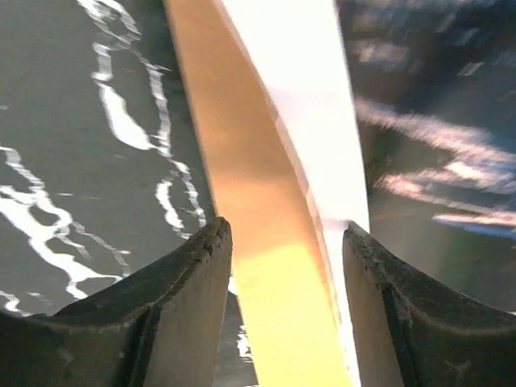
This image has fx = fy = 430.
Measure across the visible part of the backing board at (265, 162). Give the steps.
Real span ~ 5.7 cm
Edge pixels: (208, 174), (359, 143)
Span in the image = sqrt((359 - 208)**2 + (174 - 143)**2) = 154 px
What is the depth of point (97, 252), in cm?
18.2
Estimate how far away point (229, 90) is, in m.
0.140
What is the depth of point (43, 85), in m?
0.131
